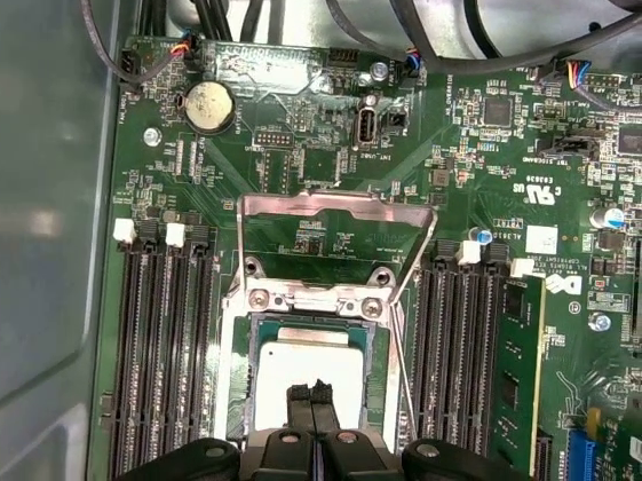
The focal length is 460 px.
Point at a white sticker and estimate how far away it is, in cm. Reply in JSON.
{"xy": [541, 237], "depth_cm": 19.1}
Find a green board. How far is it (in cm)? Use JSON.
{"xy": [454, 148], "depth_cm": 19.3}
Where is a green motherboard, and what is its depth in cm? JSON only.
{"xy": [259, 155], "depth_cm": 19.4}
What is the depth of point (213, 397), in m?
0.19
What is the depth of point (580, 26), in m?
0.21
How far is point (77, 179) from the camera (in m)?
0.17
